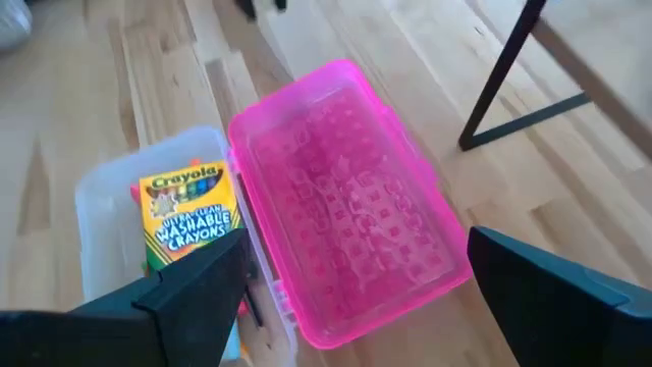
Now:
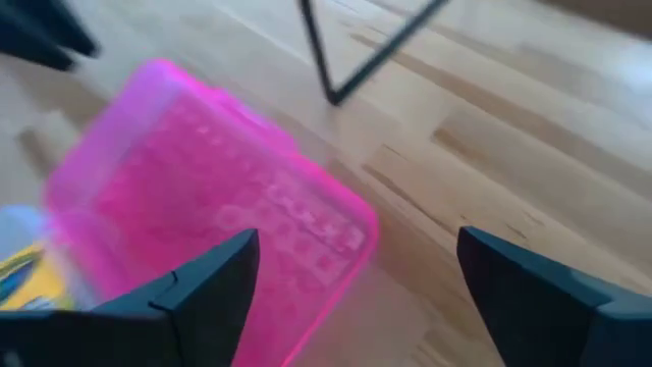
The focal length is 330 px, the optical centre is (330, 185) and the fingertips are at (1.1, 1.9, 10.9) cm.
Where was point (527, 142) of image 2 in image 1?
[607, 252]
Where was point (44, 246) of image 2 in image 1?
[225, 166]
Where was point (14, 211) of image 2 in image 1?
[213, 132]
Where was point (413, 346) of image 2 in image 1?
[455, 357]
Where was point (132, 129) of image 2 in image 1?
[301, 102]
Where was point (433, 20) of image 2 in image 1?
[571, 110]
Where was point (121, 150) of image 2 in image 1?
[287, 113]
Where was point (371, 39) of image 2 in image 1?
[513, 105]
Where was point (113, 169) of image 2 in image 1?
[275, 124]
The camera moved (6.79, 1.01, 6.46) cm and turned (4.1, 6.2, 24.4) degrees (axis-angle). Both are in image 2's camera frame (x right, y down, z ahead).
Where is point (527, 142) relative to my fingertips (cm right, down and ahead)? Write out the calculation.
Match in image 1: (607, 252)
Lens distortion: small
Without the rotation = (607, 252) rotated by (-4.1, -6.2, -24.4) degrees = (560, 165)
Parallax in x = 560 - 527 = 33 px
Pixels from centre = 560 - 330 = 230 px
Depth = (focal length * move right - pixels from centre * move ahead) / parallax = (330 * 6.79 - 230 * 6.46) / 33 = (2240.7 - 1485.8) / 33 = 754.9 / 33 = 22.9 cm
Right of the camera ~ 13.8 cm
Down from the camera ~ -3.0 cm
Offset = (right, down, depth) - fingertips = (13.8, -3.0, 22.9) - (1.1, 1.9, 10.9) = (12.7, -4.9, 12.0) cm
Between the fingers? no
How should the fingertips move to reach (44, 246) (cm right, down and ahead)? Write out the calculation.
Match in image 1: (225, 166)
Lens distortion: small
Without the rotation = (225, 166) rotated by (-4.1, -6.2, -24.4) degrees = (191, 243)
Parallax in x = 191 - 44 = 147 px
Pixels from centre = 191 - 330 = -139 px
Depth = (focal length * move right - pixels from centre * move ahead) / parallax = (330 * 6.79 - (-139) * 6.46) / 147 = (2240.7 - (-897.94)) / 147 = 3138.64 / 147 = 21.4 cm
Right of the camera ~ -18.8 cm
Down from the camera ~ 4.0 cm
Offset = (right, down, depth) - fingertips = (-18.8, 4.0, 21.4) - (1.1, 1.9, 10.9) = (-19.9, 2.1, 10.5) cm
Between the fingers? no
